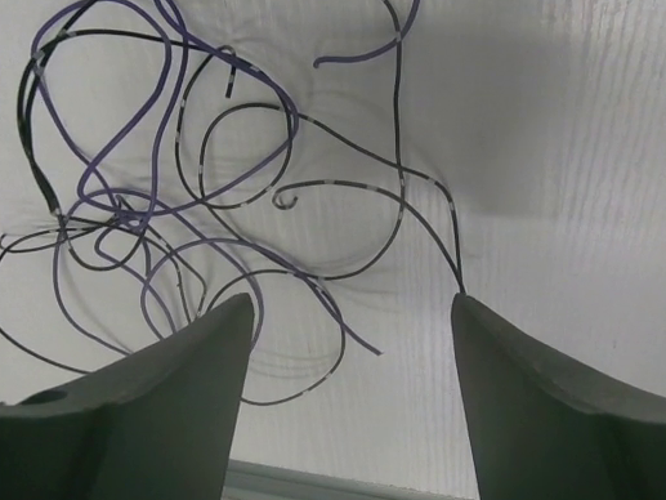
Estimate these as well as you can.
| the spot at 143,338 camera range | 259 mm. |
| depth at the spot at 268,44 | 169 mm. |
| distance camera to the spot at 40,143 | 217 mm. |
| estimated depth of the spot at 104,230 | 230 mm. |
